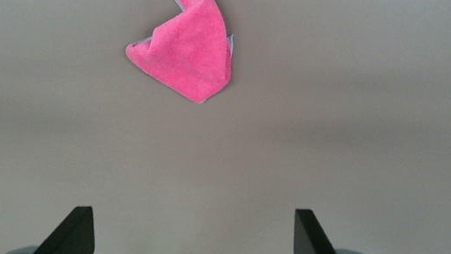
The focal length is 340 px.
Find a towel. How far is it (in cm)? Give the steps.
Location: (187, 52)
Endpoints: (164, 83), (217, 7)
Size in the image = √((217 − 164)² + (83 − 7)²) = 93 px
Real size ≈ 15.3 cm
Distance = focal length × real size ÷ size in the image = 340 × 15.3 ÷ 93 = 55.9 cm
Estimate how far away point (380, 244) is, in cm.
68.6
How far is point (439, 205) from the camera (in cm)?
66.2
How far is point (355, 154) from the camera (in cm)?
62.8
